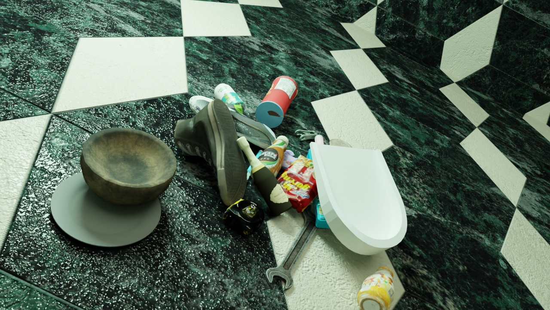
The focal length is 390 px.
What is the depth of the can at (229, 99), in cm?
110.6
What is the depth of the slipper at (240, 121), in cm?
99.8
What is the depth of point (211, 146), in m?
0.806
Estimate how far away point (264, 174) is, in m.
0.829
